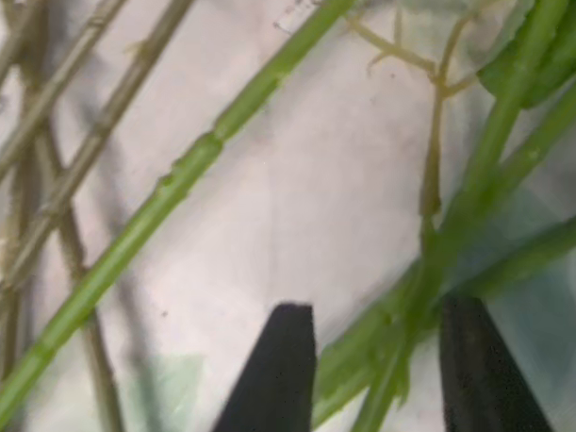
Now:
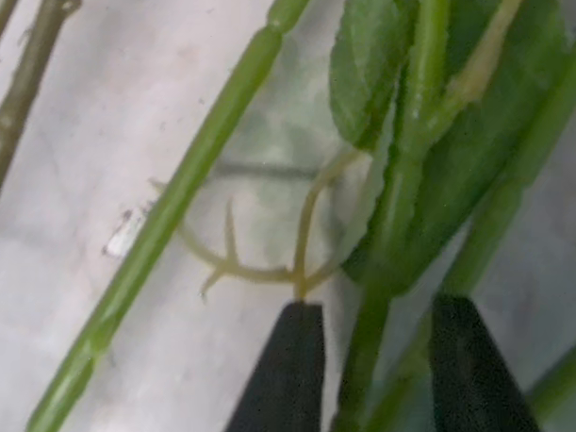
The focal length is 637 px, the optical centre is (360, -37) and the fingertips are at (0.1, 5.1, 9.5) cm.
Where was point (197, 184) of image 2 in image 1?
out of view
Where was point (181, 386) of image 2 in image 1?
[316, 142]
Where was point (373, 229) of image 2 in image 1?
[518, 42]
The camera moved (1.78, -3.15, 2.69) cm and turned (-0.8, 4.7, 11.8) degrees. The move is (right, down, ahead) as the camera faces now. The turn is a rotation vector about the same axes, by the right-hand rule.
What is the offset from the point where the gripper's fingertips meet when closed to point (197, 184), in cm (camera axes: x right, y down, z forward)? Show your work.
In image 1: out of view, so can't triangulate
Depth by eye ≈ 10.7 cm
Right of the camera ≈ -2.8 cm
Down from the camera ≈ 3.5 cm
From the fingertips = (right, down, depth) - fingertips = (-2.8, 3.5, 10.7) - (0.1, 5.1, 9.5) = (-2.9, -1.6, 1.2) cm
Between the fingers? no
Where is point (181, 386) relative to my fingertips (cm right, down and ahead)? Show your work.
In image 1: (316, 142)
Lens distortion: small
Corrected for the turn = (316, 142) rotated by (0.8, -4.7, -11.8) degrees = (301, 144)
Shift in y = 144 - 386 = -242 px
Pixels from centre = 144 - (-37) = 181 px
Depth = (focal length · move down - pixels from centre · move ahead) / shift = (637 · (-3.15) - 181 · 2.69) / (-242) = (-2006.55 - 486.89) / (-242) = -2493.44 / (-242) = 10.3 cm
Right of the camera ≈ -2.9 cm
Down from the camera ≈ 6.4 cm
From the fingertips = (right, down, depth) - fingertips = (-2.9, 6.4, 10.3) - (0.1, 5.1, 9.5) = (-3.0, 1.3, 0.8) cm
Between the fingers? maybe
